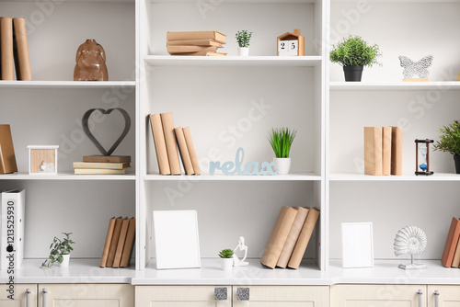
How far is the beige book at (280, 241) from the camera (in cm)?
221.9
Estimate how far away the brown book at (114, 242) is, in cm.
225.8
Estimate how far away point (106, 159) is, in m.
2.240
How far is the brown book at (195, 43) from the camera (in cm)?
219.9
